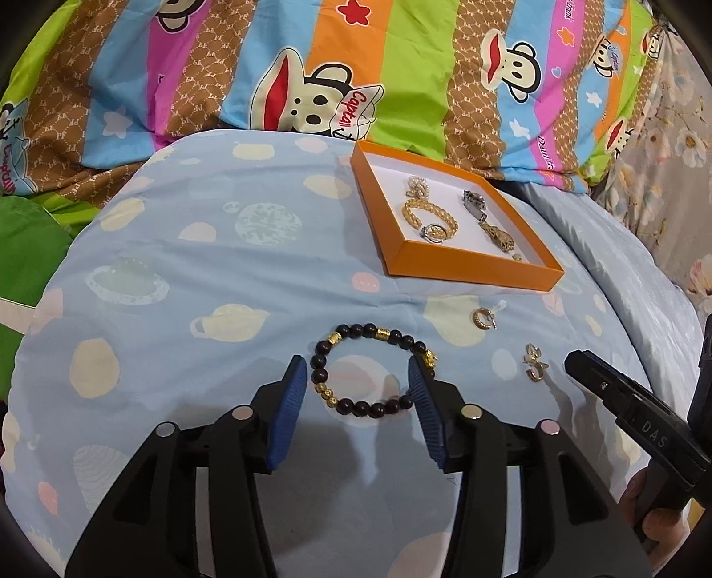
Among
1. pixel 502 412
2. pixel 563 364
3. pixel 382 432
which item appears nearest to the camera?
pixel 382 432

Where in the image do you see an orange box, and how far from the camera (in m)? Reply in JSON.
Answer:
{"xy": [472, 268], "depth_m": 0.202}

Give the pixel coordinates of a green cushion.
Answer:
(22, 249)

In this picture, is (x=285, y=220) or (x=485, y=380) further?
(x=285, y=220)

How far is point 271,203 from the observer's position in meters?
0.215

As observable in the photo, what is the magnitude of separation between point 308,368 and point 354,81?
44.8 centimetres

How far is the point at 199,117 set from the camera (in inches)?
12.43

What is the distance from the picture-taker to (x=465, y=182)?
36.5 centimetres

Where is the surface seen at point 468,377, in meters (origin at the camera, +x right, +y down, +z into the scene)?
(0.070, 0.055, 0.154)

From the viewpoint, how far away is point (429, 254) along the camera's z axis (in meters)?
0.183

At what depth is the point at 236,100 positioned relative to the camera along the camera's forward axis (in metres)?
0.326

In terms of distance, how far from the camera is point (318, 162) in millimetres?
292

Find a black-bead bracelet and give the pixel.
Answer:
(370,369)

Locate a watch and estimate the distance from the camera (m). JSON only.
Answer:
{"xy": [500, 238], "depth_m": 0.276}

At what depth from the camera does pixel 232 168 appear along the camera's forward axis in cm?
24.1

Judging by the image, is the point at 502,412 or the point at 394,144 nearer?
the point at 502,412

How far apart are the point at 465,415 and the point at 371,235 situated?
17.2cm

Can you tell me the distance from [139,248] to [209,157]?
0.524 feet

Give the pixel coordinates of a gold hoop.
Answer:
(484,318)

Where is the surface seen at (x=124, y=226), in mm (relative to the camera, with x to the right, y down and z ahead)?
(-183, -49, 154)

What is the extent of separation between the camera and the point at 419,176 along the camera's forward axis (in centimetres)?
34.9

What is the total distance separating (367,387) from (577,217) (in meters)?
0.587

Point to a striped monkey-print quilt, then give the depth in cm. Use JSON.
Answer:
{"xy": [312, 67], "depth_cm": 32.2}
